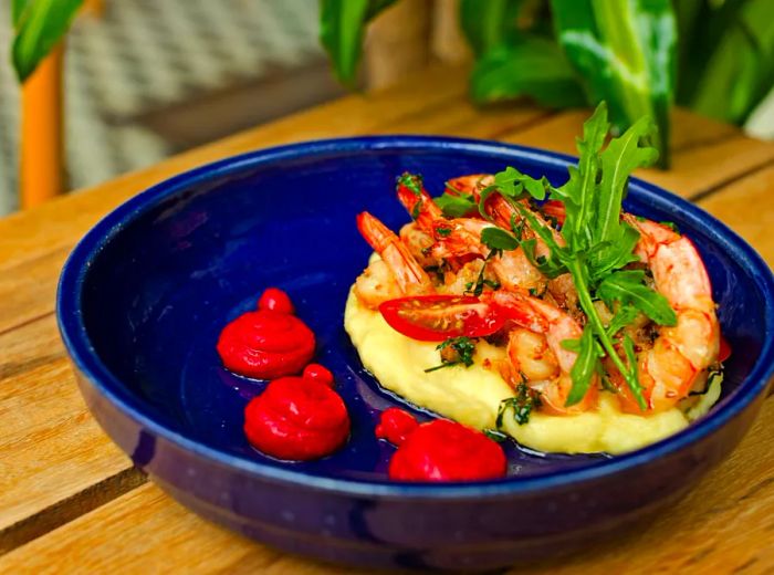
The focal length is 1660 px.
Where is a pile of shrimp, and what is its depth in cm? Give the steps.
Position in the image: (546, 300)
Opposite edges: (357, 220), (715, 356)
Apparent span = sqrt((715 - 357)^2 + (356 - 220)^2) = 383 px
Real span ≈ 11.6 cm
Distance = focal length * real span / apparent span = 1660 * 11.6 / 383 = 50.3 cm
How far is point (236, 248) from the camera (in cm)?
59.0
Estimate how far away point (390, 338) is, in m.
0.530
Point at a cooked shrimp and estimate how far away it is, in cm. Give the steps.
Position in the image: (690, 312)
Opposite edges: (675, 232), (675, 403)
Apparent span = 403 - 232 = 171 px
Real span ≈ 5.0 cm
Distance = focal length * real span / apparent span = 1660 * 5.0 / 171 = 48.5 cm
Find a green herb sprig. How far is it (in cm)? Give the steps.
Position in the image: (595, 246)
Opposite edges: (597, 106), (641, 407)
Apparent span = sqrt((641 - 597)^2 + (407 - 106)^2) = 304 px
Real span ≈ 9.2 cm
Distance = focal length * real span / apparent span = 1660 * 9.2 / 304 = 50.2 cm
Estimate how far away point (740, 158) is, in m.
0.706
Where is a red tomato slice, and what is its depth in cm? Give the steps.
Position in the image: (441, 316)
Opposite edges: (382, 314), (504, 320)
Apparent span = sqrt((504 - 382)^2 + (320 - 314)^2) = 122 px
Real span ≈ 3.8 cm
Distance = focal length * real span / apparent span = 1660 * 3.8 / 122 = 51.7 cm
